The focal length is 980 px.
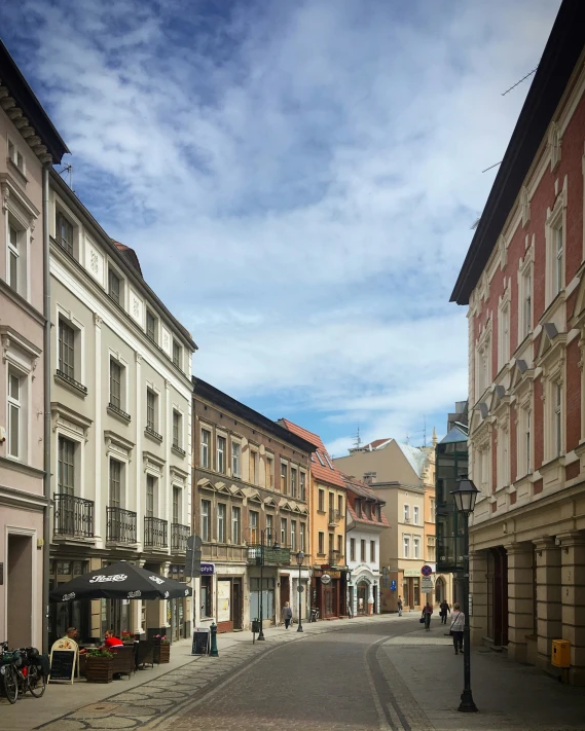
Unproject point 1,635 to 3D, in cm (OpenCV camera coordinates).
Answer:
(-560, 521, 1886)

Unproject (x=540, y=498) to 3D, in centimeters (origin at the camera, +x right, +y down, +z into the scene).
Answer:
(570, 305, 2251)

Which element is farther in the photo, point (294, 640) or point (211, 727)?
point (294, 640)

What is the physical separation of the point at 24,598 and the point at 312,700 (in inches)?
251

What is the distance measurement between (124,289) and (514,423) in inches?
478

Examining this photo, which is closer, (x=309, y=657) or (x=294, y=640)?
(x=309, y=657)

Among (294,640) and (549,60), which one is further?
(294,640)

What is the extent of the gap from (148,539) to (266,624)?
19.6 m

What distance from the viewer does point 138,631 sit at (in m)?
29.7

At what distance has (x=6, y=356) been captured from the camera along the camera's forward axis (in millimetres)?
19394

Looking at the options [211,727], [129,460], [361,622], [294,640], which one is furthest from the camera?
[361,622]

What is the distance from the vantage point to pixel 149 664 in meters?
25.9

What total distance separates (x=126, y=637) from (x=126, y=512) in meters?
3.95

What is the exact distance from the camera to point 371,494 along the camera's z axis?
71.7 meters

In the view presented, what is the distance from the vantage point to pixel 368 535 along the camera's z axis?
232ft

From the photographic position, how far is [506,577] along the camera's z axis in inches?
1236

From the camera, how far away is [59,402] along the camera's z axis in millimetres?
23097

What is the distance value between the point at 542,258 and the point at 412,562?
2258 inches

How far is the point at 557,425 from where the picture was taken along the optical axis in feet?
71.0

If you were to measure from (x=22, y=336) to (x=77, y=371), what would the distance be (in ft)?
16.3

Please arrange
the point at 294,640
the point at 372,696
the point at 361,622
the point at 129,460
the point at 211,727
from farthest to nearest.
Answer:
1. the point at 361,622
2. the point at 294,640
3. the point at 129,460
4. the point at 372,696
5. the point at 211,727

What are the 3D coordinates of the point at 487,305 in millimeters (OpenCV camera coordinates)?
(6675, -2037, 33465)

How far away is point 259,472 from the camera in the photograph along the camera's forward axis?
49001 mm
